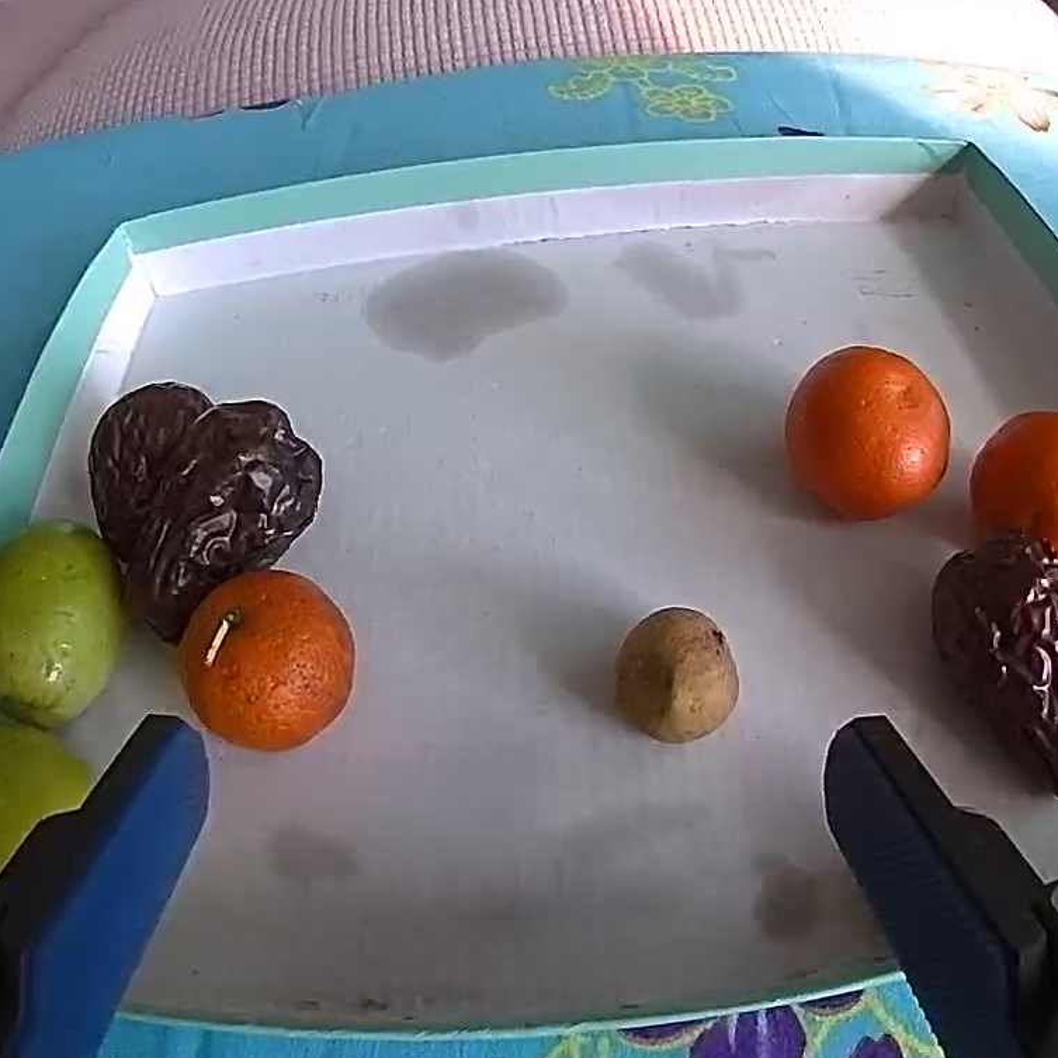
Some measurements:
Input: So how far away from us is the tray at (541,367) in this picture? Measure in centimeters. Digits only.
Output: 23.3
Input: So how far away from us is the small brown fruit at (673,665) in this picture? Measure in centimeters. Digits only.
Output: 15.1
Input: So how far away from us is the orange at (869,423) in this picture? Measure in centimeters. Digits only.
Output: 17.2
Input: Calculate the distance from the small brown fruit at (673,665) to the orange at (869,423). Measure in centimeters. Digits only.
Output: 6.8
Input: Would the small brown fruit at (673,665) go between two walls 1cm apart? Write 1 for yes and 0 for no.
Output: 0
